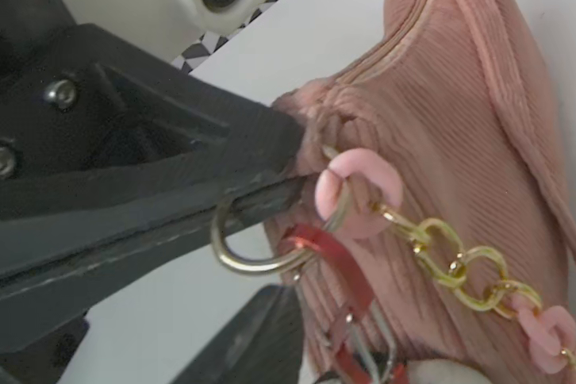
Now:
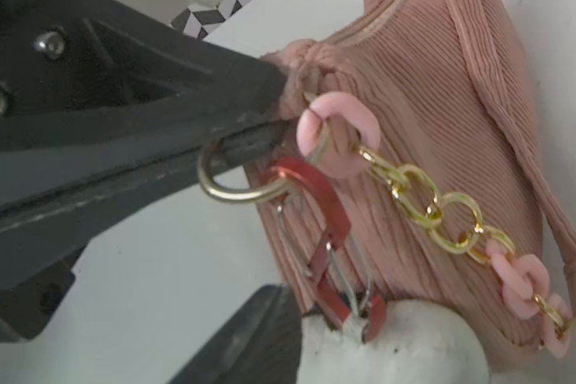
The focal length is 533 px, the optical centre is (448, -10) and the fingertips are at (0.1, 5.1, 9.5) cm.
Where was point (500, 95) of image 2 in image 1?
[523, 123]
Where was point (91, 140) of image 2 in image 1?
[101, 204]
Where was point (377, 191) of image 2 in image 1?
[398, 247]
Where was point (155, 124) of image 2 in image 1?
[167, 186]
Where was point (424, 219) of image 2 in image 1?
[447, 278]
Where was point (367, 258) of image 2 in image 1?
[387, 317]
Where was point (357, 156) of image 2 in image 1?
[378, 216]
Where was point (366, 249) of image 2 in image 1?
[386, 307]
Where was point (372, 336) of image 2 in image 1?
out of view
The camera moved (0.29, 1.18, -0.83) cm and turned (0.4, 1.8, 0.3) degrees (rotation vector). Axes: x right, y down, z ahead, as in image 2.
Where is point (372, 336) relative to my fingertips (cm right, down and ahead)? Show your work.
Same point in image 1: out of view, so can't triangulate
Depth by eye ≈ 14.9 cm
Right of the camera ≈ -2.2 cm
Down from the camera ≈ 9.1 cm
From the fingertips = (right, down, depth) - fingertips = (-2.2, 9.1, 14.9) - (0.1, 5.1, 9.5) = (-2.3, 4.0, 5.4) cm
Between the fingers? no
